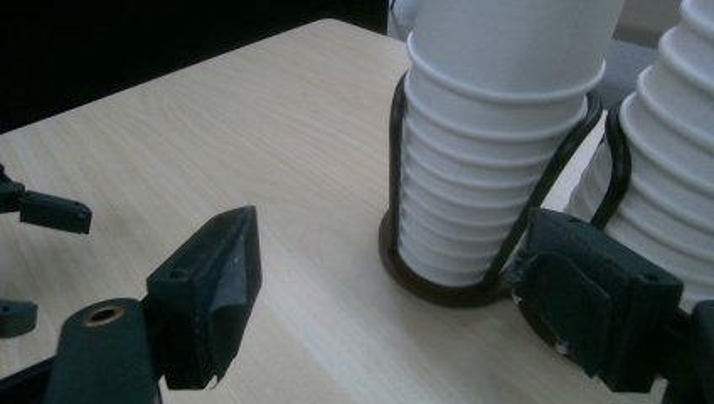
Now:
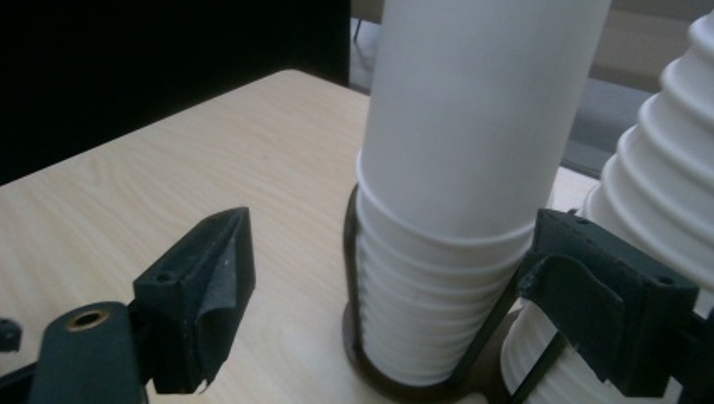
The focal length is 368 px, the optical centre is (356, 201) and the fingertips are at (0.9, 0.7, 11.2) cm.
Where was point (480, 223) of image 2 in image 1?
[530, 75]
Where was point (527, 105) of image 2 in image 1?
out of view
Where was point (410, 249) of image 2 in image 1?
[457, 116]
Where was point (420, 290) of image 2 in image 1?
[463, 163]
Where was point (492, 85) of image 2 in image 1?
out of view
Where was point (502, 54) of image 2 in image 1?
out of view
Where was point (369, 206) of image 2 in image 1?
[419, 78]
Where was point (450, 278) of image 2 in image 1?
[495, 145]
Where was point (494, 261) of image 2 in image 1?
[540, 126]
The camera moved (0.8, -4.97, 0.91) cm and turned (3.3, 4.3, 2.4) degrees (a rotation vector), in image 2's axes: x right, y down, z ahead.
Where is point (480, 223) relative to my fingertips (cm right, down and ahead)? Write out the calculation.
Same point in image 1: (530, 75)
Lens distortion: small
Without the rotation = (530, 75) rotated by (-3.3, -4.3, -2.4) degrees = (490, 96)
Shift in y = 96 − 223 = -127 px
Pixels from centre = 96 − 201 = -105 px
Depth = (focal length × move down − pixels from centre × move ahead) / shift = (368 × (-4.97) − (-105) × 0.91) / (-127) = (-1828.96 − (-95.55)) / (-127) = -1733.41 / (-127) = 13.6 cm
Right of the camera = (x − centre x) × depth / focal length = (480 − 356) × 13.6 / 368 = 4.6 cm
Down from the camera = (y − centre y) × depth / focal length = (223 − 201) × 13.6 / 368 = 0.8 cm
Offset = (right, down, depth) − fingertips = (4.6, 0.8, 13.6) − (0.9, 0.7, 11.2) = (3.7, 0.1, 2.4) cm
Would the fingertips close on that exact spot? no
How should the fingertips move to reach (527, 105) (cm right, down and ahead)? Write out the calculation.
Same point in image 1: out of view, so can't triangulate
Estimated depth ≈ 11.6 cm
Right of the camera = (x − centre x) × depth / focal length = (527 − 356) × 11.6 / 368 = 5.4 cm
Down from the camera = (y − centre y) × depth / focal length = (105 − 201) × 11.6 / 368 = -3.0 cm
Offset = (right, down, depth) − fingertips = (5.4, -3.0, 11.6) − (0.9, 0.7, 11.2) = (4.5, -3.7, 0.4) cm
Would the fingertips close on that exact spot? no
